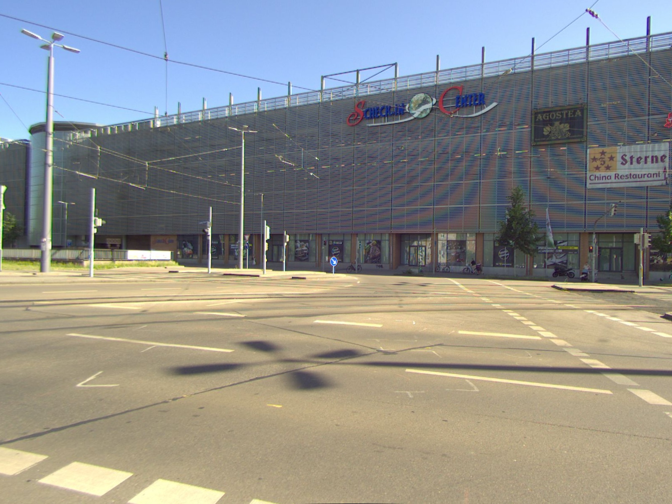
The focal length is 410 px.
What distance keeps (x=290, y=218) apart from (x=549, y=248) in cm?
3334

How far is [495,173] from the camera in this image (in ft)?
151

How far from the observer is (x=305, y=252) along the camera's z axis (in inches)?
2275

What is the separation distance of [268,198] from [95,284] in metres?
44.7

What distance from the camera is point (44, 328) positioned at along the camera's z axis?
7.20 meters

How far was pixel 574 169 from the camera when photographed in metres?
42.6

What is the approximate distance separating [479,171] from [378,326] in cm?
4314

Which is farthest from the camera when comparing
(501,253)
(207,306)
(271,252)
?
(271,252)

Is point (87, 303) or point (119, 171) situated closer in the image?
point (87, 303)

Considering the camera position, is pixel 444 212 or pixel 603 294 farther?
pixel 444 212

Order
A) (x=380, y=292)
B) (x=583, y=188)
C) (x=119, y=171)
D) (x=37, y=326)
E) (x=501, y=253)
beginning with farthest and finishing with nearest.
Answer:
(x=119, y=171)
(x=501, y=253)
(x=583, y=188)
(x=380, y=292)
(x=37, y=326)

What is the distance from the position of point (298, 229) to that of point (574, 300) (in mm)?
46614

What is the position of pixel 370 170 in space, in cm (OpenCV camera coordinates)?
(447, -1014, 5344)

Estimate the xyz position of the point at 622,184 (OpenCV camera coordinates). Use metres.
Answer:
(29.06, -6.63, 40.62)

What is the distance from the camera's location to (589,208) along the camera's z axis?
4185cm

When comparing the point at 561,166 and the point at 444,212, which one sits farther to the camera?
the point at 444,212

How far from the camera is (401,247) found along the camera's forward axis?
53862 mm

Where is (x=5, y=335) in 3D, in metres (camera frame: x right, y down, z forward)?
(-5.09, 1.24, 6.64)

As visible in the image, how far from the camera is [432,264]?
46.6 meters

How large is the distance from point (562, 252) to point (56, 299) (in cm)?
4530

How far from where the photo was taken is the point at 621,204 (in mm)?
40611

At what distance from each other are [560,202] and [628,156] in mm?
7354

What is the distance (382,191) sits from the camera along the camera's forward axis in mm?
52744
